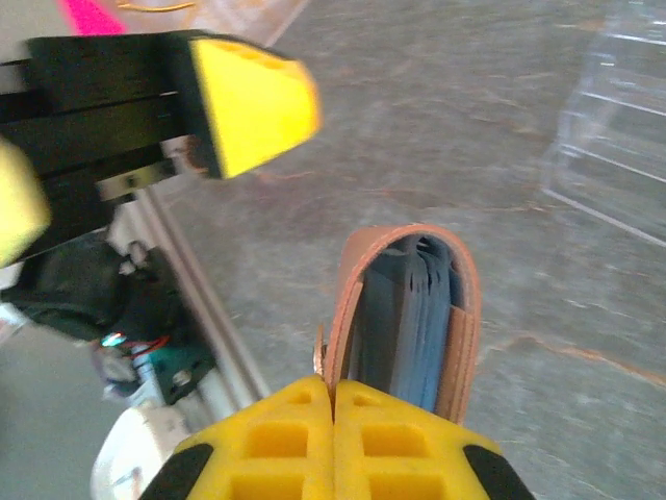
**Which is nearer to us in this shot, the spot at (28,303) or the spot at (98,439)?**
spot at (28,303)

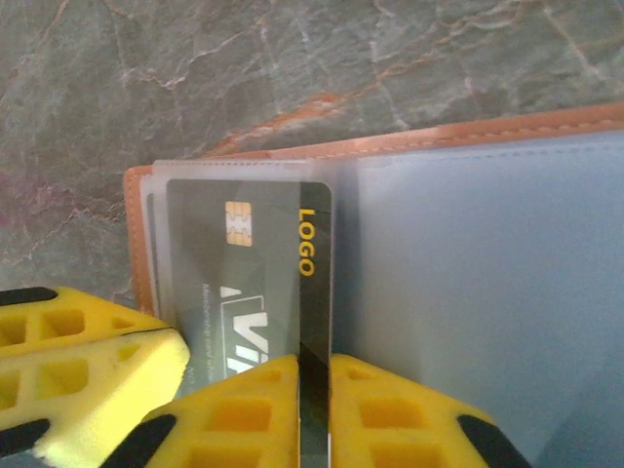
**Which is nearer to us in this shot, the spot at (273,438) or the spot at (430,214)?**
spot at (273,438)

